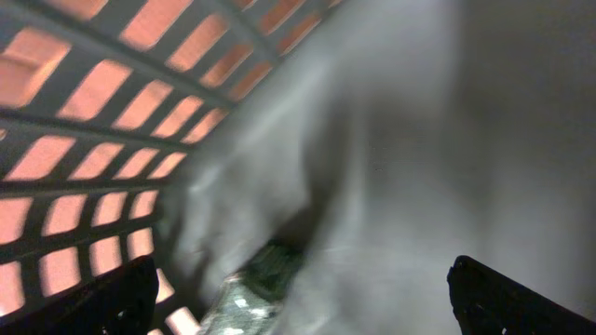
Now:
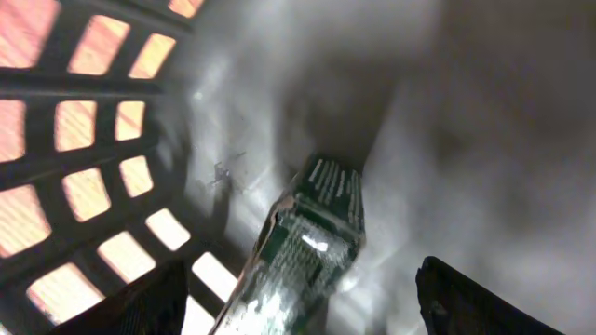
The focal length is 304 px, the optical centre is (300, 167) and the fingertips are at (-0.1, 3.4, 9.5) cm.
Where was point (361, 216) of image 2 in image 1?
[286, 290]
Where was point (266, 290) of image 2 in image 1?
[219, 332]
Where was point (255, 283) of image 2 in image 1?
[212, 327]
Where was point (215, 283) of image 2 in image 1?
[185, 330]
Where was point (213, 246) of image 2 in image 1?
[189, 299]
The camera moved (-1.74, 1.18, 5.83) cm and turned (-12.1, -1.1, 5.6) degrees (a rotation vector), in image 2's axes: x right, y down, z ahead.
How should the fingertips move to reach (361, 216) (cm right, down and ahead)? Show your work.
In image 1: (286, 290)
Lens distortion: small
Without the rotation = (286, 290) rotated by (12.1, 1.1, -5.6) degrees = (301, 221)
Disparity in x = 301 - 361 = -60 px
Pixels from centre = 301 - 300 = 1 px
Depth = (focal length * move right - pixels from centre * move ahead) / disparity = (304 * (-1.74) - 1 * 5.83) / (-60) = (-528.96 - 5.83) / (-60) = -534.79 / (-60) = 8.9 cm
Right of the camera = (x - centre x) * depth / focal length = (361 - 300) * 8.9 / 304 = 1.8 cm
Down from the camera = (y - centre y) * depth / focal length = (216 - 167) * 8.9 / 304 = 1.4 cm
From the fingertips = (right, down, depth) - fingertips = (1.8, 1.4, 8.9) - (-0.1, 3.4, 9.5) = (1.9, -2.0, -0.6) cm
Between the fingers? no
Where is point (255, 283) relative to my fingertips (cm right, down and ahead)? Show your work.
In image 1: (212, 327)
Lens distortion: small, but the parallax is too slight for a reliable depth
Depth by eye: about 8.5 cm
Right of the camera = (x - centre x) * depth / focal length = (255 - 300) * 8.5 / 304 = -1.3 cm
Down from the camera = (y - centre y) * depth / focal length = (283 - 167) * 8.5 / 304 = 3.2 cm
From the fingertips = (right, down, depth) - fingertips = (-1.3, 3.2, 8.5) - (-0.1, 3.4, 9.5) = (-1.2, -0.2, -1.0) cm
Between the fingers? yes
